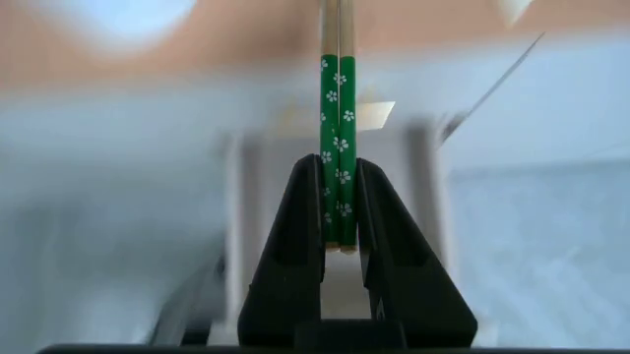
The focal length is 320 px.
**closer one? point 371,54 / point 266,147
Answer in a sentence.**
Point 371,54 is nearer.

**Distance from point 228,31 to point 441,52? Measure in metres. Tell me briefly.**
About 0.184 meters.

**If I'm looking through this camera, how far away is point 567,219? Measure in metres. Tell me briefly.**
0.890 meters.

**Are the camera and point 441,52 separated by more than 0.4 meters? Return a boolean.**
False

